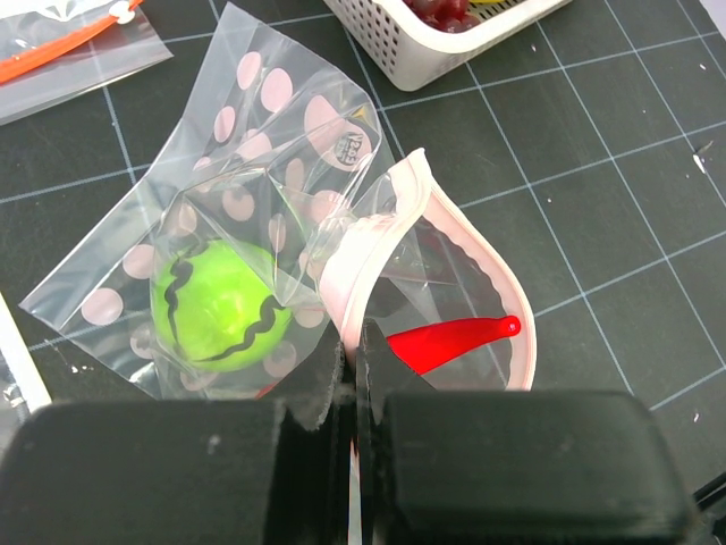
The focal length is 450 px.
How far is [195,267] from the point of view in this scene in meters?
0.319

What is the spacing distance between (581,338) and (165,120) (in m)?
0.382

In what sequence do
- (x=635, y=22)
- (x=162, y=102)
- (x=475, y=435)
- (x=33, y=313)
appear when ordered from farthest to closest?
1. (x=635, y=22)
2. (x=162, y=102)
3. (x=33, y=313)
4. (x=475, y=435)

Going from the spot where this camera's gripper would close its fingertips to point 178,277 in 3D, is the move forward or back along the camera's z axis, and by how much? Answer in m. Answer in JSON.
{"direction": "forward", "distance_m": 0.167}

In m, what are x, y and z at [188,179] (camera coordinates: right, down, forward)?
(-0.135, -0.073, 0.341)

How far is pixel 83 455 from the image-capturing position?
3.1cm

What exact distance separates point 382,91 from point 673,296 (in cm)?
32.4

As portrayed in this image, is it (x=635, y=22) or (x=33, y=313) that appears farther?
(x=635, y=22)

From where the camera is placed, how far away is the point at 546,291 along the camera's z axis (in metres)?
0.377

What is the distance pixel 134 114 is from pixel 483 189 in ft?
0.959

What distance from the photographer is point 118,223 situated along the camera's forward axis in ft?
1.045

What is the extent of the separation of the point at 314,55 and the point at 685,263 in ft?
1.294

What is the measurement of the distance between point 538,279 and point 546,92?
0.197m

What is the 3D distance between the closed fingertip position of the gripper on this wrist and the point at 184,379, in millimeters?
197

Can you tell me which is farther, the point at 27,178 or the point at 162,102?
the point at 162,102

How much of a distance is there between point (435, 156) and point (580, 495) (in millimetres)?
383

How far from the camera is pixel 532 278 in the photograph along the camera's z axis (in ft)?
1.238

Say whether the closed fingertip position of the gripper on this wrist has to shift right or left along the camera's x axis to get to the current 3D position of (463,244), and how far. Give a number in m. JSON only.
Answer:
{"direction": "right", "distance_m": 0.045}

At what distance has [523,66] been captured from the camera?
1.448ft

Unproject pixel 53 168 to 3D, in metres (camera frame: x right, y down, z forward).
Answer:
(-0.225, -0.077, 0.319)

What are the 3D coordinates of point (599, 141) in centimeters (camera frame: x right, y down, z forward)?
(23.2, -13.2, 43.6)

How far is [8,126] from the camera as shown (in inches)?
12.63

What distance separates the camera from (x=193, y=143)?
34.9 centimetres

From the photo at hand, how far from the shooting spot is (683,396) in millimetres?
377

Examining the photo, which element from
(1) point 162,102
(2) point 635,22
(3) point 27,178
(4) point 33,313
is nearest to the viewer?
(4) point 33,313

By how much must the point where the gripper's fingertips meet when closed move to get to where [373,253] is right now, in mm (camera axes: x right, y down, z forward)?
(6, -24, -19)

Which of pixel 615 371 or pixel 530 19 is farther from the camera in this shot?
pixel 615 371
